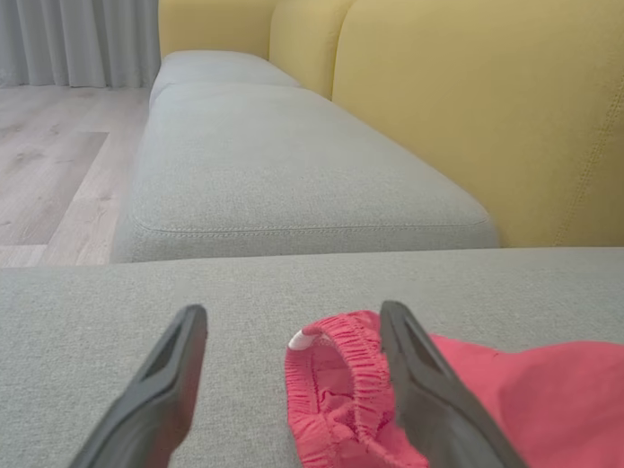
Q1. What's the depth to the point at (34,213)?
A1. around 1309 mm

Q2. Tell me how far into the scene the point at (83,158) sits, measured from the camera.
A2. around 1828 mm

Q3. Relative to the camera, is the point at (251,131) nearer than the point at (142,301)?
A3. no

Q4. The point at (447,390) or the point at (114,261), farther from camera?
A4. the point at (114,261)

